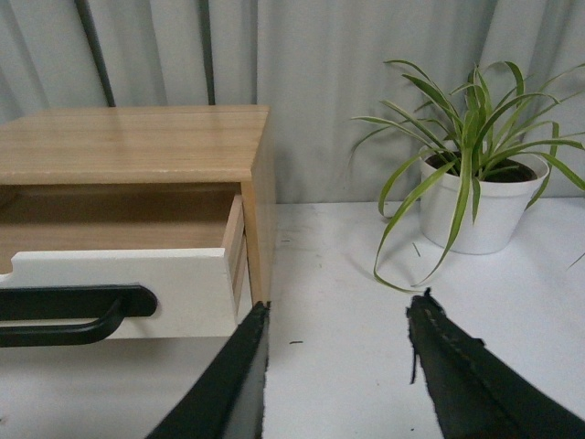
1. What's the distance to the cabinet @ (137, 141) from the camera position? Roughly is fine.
0.40m
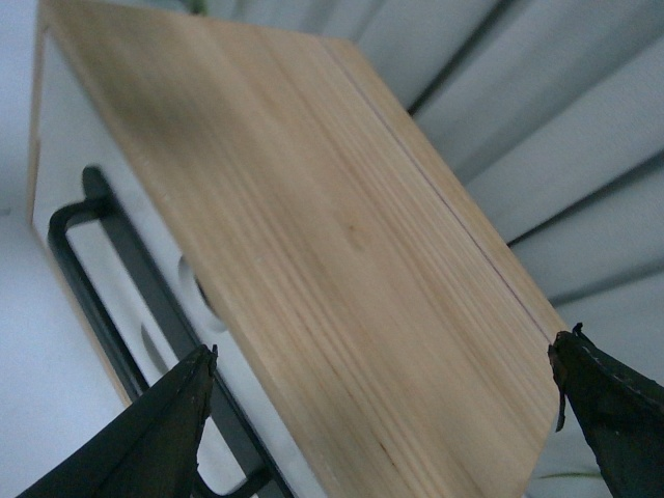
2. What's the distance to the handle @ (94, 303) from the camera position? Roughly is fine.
0.19m
